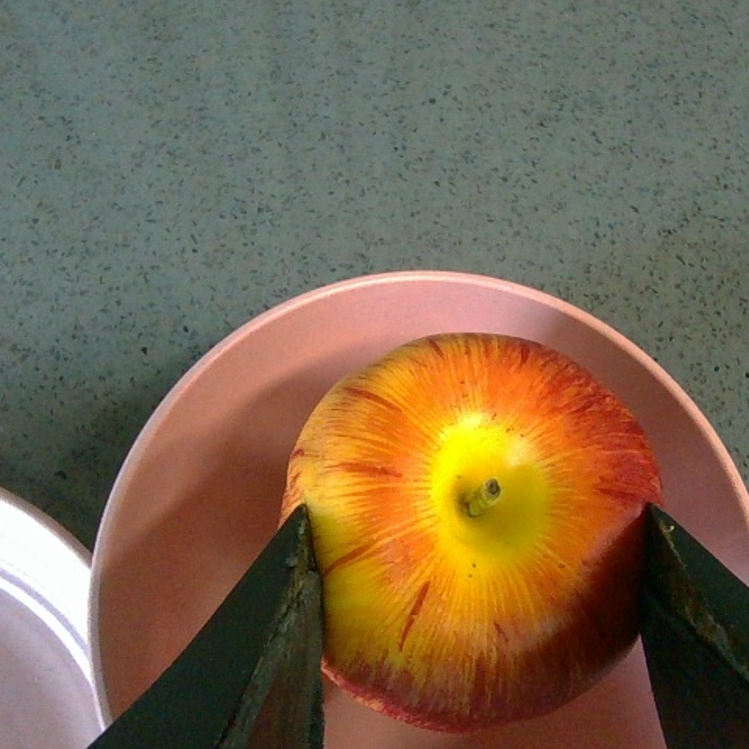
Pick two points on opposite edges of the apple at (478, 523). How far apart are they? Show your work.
Real size: about 5.8 cm
Edges: (430, 338), (529, 717)
Size in the image = sqrt((529 - 430)^2 + (717 - 338)^2) = 392 px
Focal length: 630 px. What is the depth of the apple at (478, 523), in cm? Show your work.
Distance = focal length * real size / size in the image = 630 * 5.8 / 392 = 9.3 cm
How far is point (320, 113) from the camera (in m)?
0.256
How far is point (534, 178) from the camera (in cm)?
24.7
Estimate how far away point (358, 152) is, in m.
0.247
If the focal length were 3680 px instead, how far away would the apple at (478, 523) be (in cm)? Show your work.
Distance = focal length * real size / size in the image = 3680 * 5.8 / 392 = 54.4 cm
